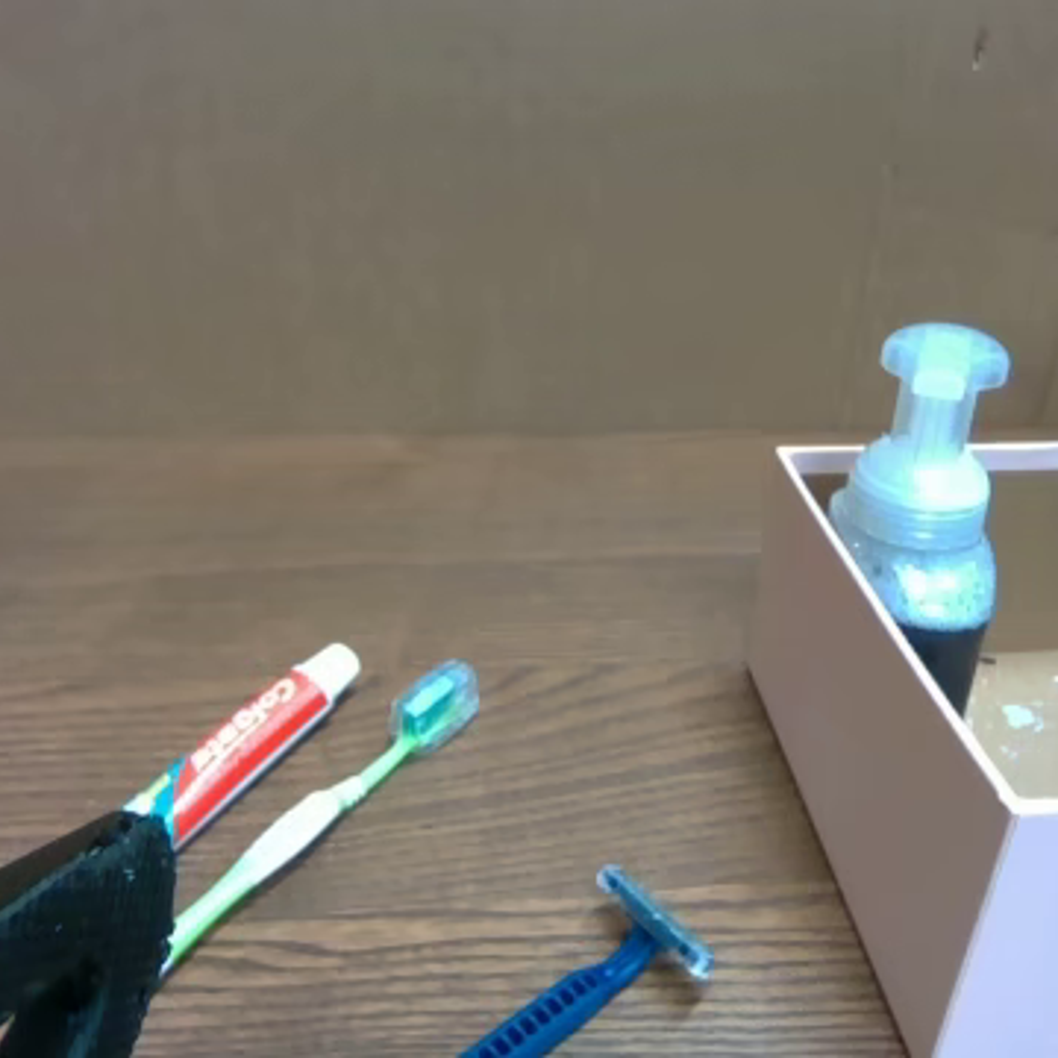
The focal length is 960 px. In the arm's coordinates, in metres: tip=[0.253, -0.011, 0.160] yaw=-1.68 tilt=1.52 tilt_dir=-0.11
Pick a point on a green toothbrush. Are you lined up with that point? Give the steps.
Green toothbrush: pixel (433, 706)
Where the gripper would land, going straight down: below the picture
Error right in the picture: about -0.062 m
Error up in the picture: about 0.209 m
Picture right, in the arm's axes = (cos(yaw), sin(yaw)) = (cos(-1.68), sin(-1.68)) = (-0.109, -0.994)
Picture up, in the arm's axes = (-sin(yaw), cos(yaw)) = (0.994, -0.109)
Move = error right * picture right + error up * picture up = -0.062 * (-0.109, -0.994) + 0.209 * (0.994, -0.109) = (0.215, 0.039) m
Target = tip + move = (0.253, -0.011) + (0.215, 0.039) = (0.468, 0.028) m
Distance to move = sqrt(0.215^2 + 0.039^2) = 0.219 m
Lined up (within 0.02 m)? 0.219 >= 0.02, so no
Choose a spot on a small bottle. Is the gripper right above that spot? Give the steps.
Small bottle: pixel (909, 504)
Where the gripper would land, going straight down: below the picture
Error right in the picture: about 0.086 m
Error up in the picture: about 0.180 m
Picture right, in the arm's axes = (cos(yaw), sin(yaw)) = (cos(-1.68), sin(-1.68)) = (-0.109, -0.994)
Picture up, in the arm's axes = (-sin(yaw), cos(yaw)) = (0.994, -0.109)
Move = error right * picture right + error up * picture up = 0.086 * (-0.109, -0.994) + 0.180 * (0.994, -0.109) = (0.170, -0.105) m
Target = tip + move = (0.253, -0.011) + (0.170, -0.105) = (0.423, -0.116) m
Distance to move = sqrt(0.170^2 + (-0.105)^2) = 0.200 m
Lined up (within 0.02 m)? 0.200 >= 0.02, so no
